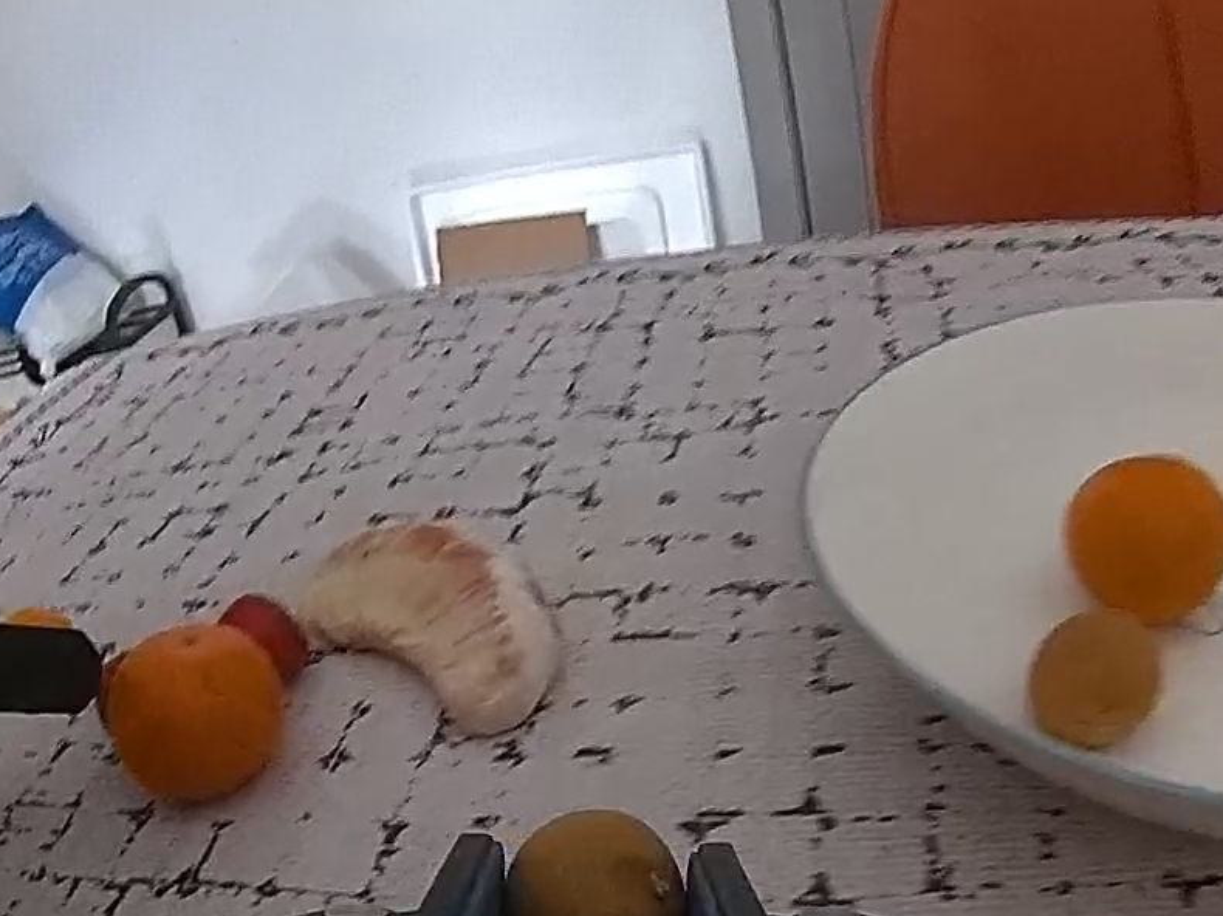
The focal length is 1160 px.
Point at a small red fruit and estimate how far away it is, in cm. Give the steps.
Position in the image: (256, 610)
Edge pixels: (235, 599), (305, 664)
Size in pixels = √((305 − 235)² + (664 − 599)²) = 96 px
Physical size ≈ 2.5 cm
Depth = focal length × physical size ÷ size in pixels = 1160 × 2.5 ÷ 96 = 30.2 cm
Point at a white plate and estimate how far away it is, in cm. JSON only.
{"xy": [943, 485], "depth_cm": 26.9}
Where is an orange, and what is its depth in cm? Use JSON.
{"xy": [1151, 520], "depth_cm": 21.9}
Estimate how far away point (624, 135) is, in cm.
165.5
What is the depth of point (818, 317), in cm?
41.6
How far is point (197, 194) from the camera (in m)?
1.807
